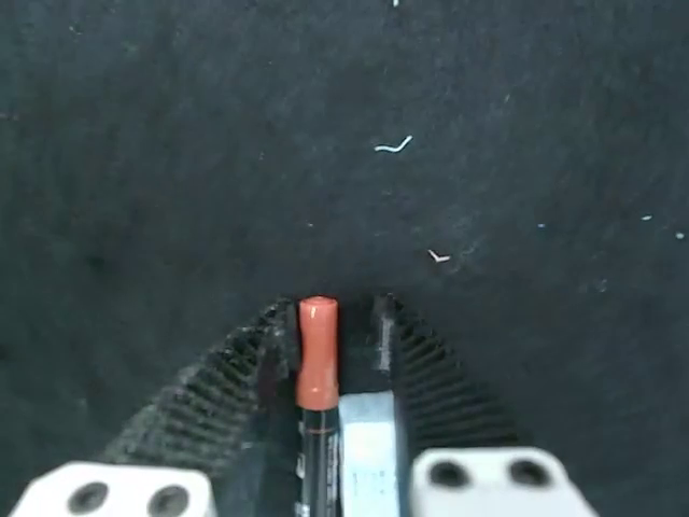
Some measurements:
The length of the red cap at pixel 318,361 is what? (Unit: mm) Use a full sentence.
The estimated length of the red cap at pixel 318,361 is 27 mm.
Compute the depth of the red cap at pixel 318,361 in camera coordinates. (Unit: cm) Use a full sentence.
From the viewpoint of this photo, the red cap at pixel 318,361 is 11.6 cm away.
